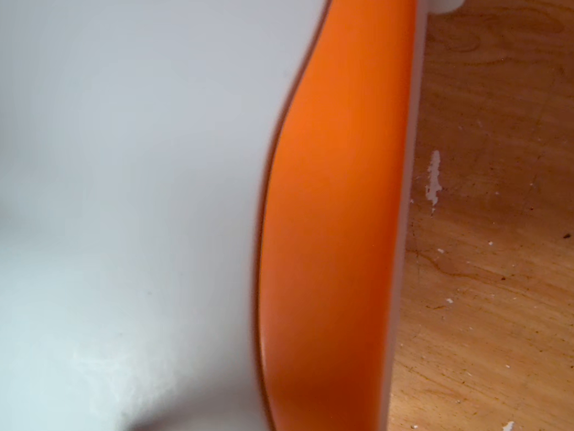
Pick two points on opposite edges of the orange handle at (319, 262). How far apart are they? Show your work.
Real size ≈ 2.9 cm
Opposite edges: (257, 257), (399, 270)
Size in pixels = sqrt((399 - 257)^2 + (270 - 257)^2) = 143 px
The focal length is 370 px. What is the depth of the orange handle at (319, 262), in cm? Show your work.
Distance = focal length * real size / size in pixels = 370 * 2.9 / 143 = 7.5 cm
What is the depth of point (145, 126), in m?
0.079
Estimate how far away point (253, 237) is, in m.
0.076
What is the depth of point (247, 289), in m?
0.079
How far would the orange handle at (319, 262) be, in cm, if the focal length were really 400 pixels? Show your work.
Distance = focal length * real size / size in pixels = 400 * 2.9 / 143 = 8.1 cm
